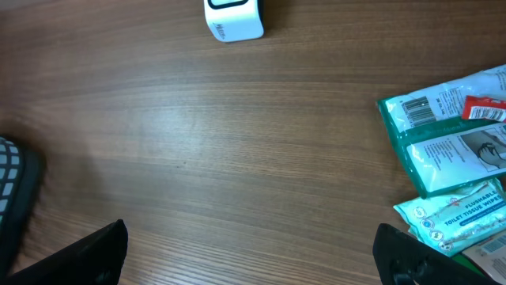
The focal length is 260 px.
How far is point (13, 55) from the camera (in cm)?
66.9
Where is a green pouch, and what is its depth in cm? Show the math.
Position in the image: (451, 149)
Endpoints: (441, 84), (469, 184)
Size in pixels = √((469 − 441)² + (184 − 84)²) = 104 px
Physical size ≈ 12.9 cm
Distance from the camera = focal length × physical size / size in pixels = 260 × 12.9 / 104 = 32.2 cm
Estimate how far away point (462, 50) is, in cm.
34.1
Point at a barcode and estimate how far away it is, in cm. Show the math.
Position in the image: (417, 109)
Endpoints: (413, 100), (424, 124)
Size in pixels = √((424 − 413)² + (124 − 100)²) = 26 px
Physical size ≈ 3.4 cm
Distance from the camera = focal length × physical size / size in pixels = 260 × 3.4 / 26 = 34.0 cm
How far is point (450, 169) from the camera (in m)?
0.296
